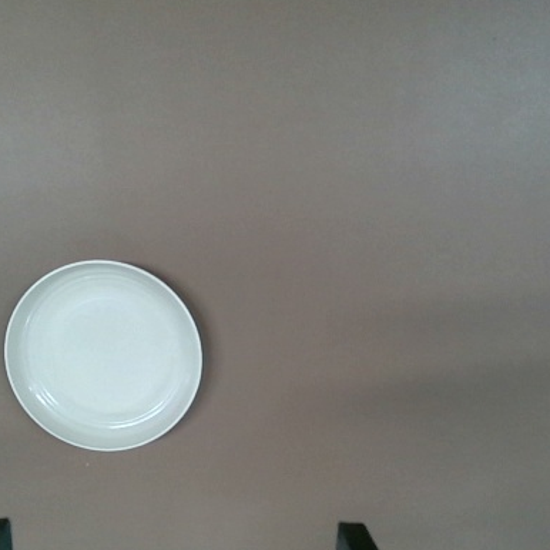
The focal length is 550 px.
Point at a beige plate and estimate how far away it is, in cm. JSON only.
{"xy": [104, 356], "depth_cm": 57.4}
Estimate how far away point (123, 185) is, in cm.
54.0
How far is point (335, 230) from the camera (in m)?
0.548
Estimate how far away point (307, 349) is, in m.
0.576
